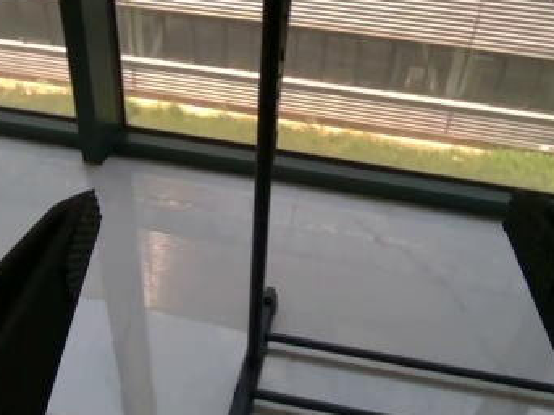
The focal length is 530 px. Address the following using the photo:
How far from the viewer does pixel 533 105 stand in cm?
127.8

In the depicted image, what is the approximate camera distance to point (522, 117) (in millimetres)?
1295

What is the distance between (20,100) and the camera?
4.769 feet

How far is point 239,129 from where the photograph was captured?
1.403 m

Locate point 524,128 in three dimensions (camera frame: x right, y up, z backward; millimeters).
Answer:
(595, 191, -1304)

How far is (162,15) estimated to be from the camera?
128.9 centimetres

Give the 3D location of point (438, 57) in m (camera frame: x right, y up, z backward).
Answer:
(0.378, 0.353, -1.266)

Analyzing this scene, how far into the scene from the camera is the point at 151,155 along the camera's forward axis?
133.6 cm

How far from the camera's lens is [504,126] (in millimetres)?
1313

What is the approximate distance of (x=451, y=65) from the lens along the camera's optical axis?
1272 mm

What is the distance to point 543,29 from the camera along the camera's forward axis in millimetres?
1200
